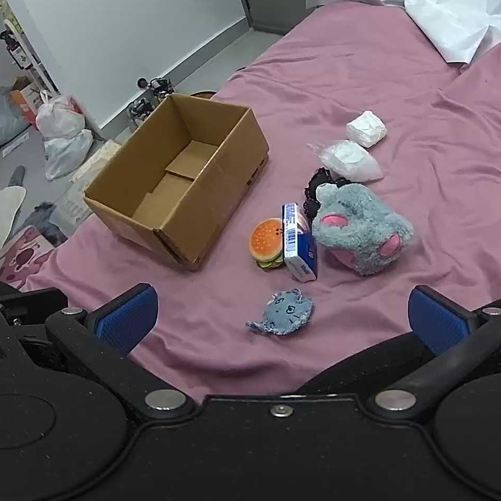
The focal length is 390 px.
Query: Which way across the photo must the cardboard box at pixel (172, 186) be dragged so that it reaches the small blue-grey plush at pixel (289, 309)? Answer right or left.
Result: right
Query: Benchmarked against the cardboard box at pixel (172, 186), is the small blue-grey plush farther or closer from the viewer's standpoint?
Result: closer
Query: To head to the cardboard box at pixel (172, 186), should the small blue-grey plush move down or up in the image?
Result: up
